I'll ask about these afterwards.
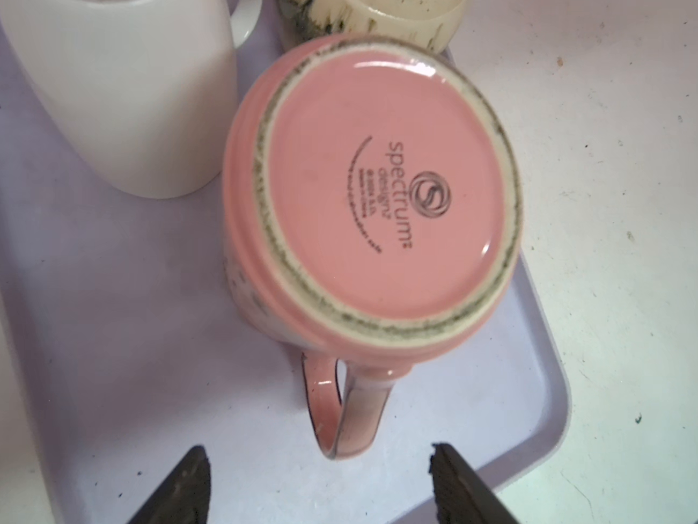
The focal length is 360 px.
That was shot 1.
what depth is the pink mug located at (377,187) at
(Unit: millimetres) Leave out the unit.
95
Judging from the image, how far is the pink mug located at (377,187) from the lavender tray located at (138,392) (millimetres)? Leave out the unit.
150
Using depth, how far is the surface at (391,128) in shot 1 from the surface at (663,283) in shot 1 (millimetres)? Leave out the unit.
302
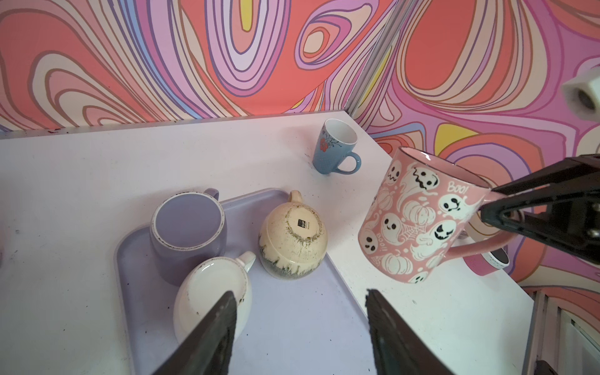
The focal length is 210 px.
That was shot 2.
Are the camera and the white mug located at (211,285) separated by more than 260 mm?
No.
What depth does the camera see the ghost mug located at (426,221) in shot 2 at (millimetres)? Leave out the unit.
190
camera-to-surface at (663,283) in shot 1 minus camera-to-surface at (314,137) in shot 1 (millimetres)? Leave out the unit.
203
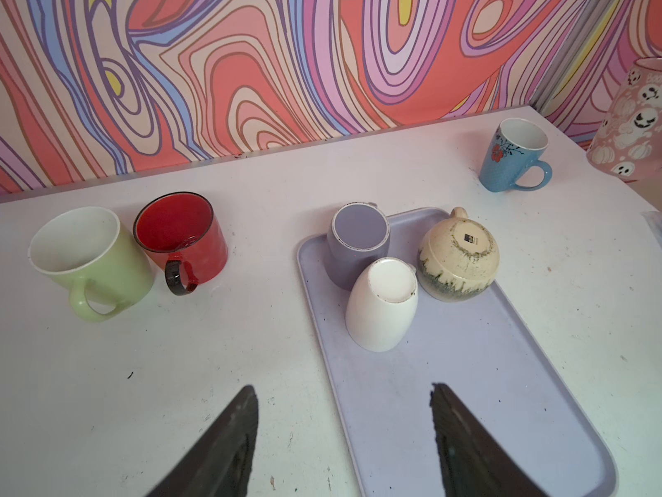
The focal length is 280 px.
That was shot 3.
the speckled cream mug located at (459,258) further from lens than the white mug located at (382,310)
Yes.
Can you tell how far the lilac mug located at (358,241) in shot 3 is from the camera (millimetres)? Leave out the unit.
335
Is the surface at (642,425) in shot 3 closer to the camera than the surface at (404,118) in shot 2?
Yes.
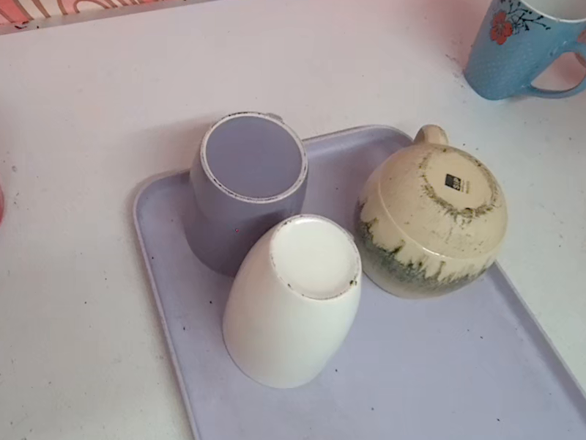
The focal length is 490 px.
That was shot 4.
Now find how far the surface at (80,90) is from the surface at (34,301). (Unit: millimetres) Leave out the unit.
203
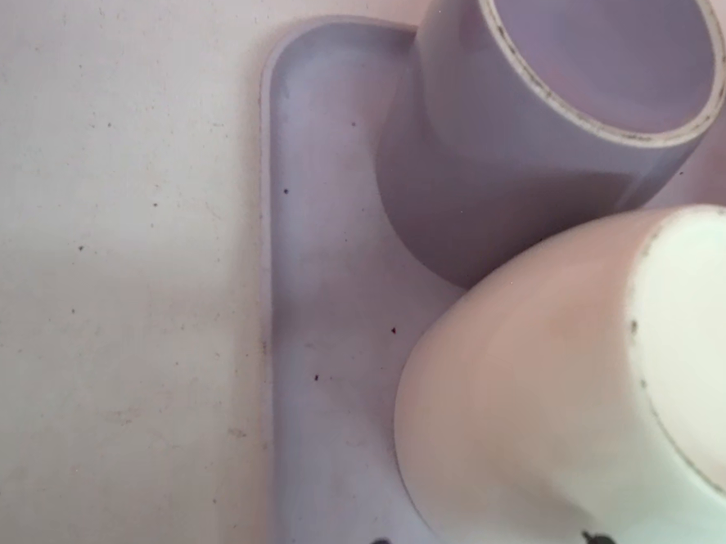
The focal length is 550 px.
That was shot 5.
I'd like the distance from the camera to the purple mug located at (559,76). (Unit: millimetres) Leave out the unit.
119
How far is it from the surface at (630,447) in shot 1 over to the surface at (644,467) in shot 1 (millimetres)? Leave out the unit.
16
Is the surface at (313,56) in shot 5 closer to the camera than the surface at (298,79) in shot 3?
Yes.
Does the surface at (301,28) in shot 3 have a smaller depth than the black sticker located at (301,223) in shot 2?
No.
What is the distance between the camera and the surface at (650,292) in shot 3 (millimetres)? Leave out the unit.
407
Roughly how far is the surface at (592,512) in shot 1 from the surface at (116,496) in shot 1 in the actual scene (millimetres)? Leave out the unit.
277
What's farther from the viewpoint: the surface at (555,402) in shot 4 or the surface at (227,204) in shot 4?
surface at (555,402) in shot 4
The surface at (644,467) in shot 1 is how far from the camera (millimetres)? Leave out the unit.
260
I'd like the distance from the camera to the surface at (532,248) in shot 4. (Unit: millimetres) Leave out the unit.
460
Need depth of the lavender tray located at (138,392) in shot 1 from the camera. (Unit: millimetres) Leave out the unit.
164
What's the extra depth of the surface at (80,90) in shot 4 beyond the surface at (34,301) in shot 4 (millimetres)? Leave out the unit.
109
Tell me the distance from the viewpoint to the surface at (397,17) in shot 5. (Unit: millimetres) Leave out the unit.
227
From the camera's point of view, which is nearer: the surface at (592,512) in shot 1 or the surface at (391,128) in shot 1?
surface at (391,128) in shot 1
